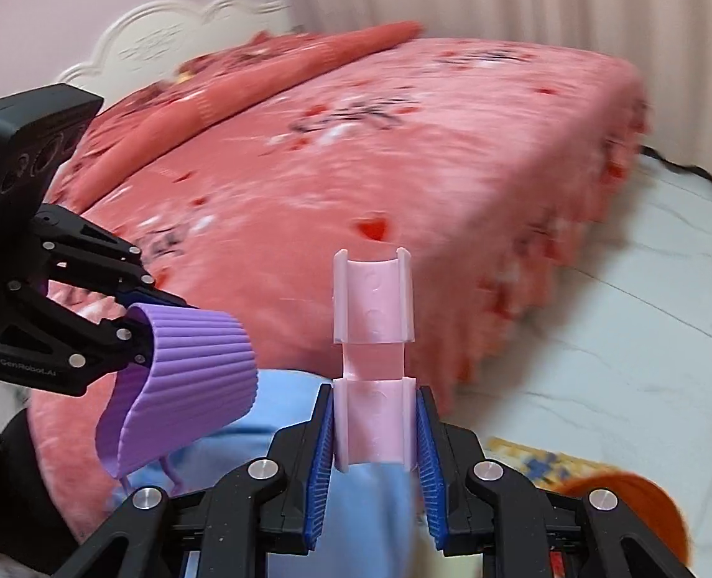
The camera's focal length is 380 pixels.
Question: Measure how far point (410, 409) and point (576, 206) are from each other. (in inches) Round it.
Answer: 33

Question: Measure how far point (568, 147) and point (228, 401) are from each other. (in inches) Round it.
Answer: 29

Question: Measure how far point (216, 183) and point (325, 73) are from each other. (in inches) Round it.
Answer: 35

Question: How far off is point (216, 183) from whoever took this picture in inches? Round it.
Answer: 27

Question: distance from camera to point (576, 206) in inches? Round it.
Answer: 30

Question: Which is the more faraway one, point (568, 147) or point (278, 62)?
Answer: point (278, 62)

